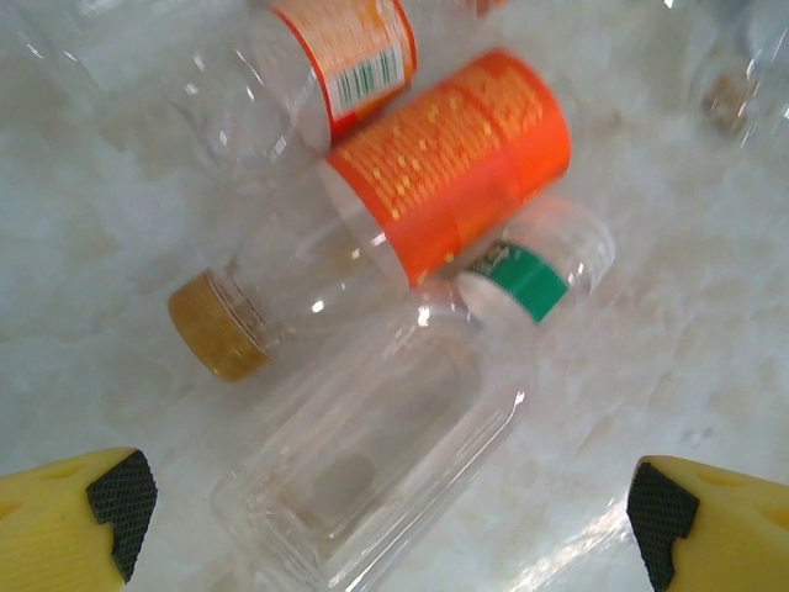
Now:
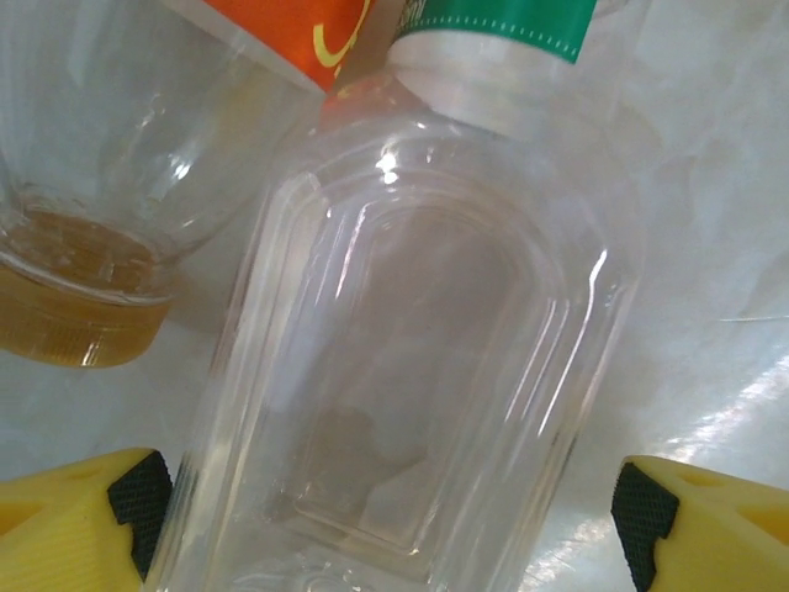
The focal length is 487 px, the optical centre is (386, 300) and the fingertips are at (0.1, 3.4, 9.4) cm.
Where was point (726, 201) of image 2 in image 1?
[582, 386]
